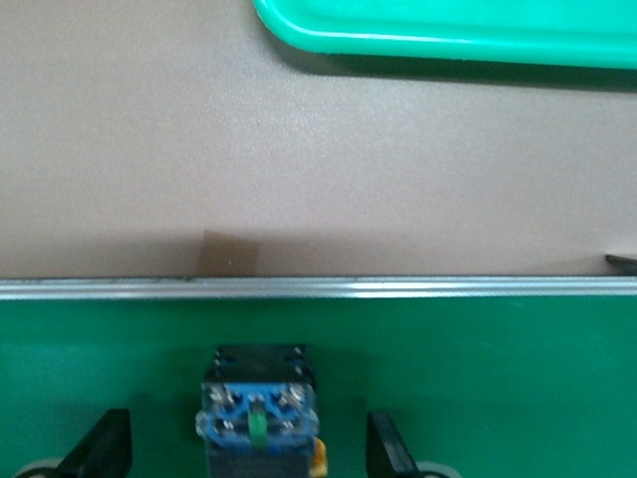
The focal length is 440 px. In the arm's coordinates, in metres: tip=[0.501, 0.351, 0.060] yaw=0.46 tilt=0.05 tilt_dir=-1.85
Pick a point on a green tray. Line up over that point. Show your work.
Green tray: at (565, 30)
Spot straight below the gripper: (252, 425)
Gap right in the image ≈ 0.139 m
Gap up in the image ≈ 0.159 m
Image right, in the arm's axes = (cos(yaw), sin(yaw)) = (cos(0.46), sin(0.46)) = (0.896, 0.444)
Image up, in the arm's axes = (-sin(yaw), cos(yaw)) = (-0.444, 0.896)
Move = gap right * image right + gap up * image up = 0.139 * (0.896, 0.444) + 0.159 * (-0.444, 0.896) = (0.054, 0.204) m
Target = tip + move = (0.501, 0.351) + (0.054, 0.204) = (0.555, 0.555) m
Length of the move = sqrt(0.054^2 + 0.204^2) = 0.211 m
Lined up before the move (within 0.02 m)? 0.211 >= 0.02, so no
